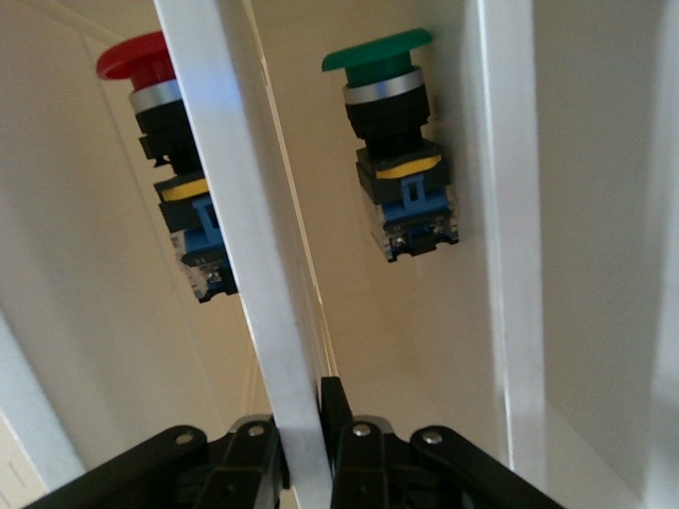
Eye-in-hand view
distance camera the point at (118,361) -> 14 cm
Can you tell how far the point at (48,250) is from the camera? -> 11 cm
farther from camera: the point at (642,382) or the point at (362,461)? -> The point at (642,382)
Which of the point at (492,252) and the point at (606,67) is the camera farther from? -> The point at (606,67)
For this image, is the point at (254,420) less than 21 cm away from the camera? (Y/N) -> Y
